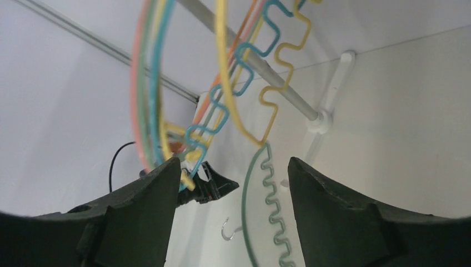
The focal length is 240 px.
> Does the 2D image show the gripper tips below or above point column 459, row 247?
Above.
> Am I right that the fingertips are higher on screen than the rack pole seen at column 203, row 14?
No.
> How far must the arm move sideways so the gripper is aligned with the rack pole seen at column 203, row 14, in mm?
Left by 42mm.
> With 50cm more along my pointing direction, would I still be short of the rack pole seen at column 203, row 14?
No.
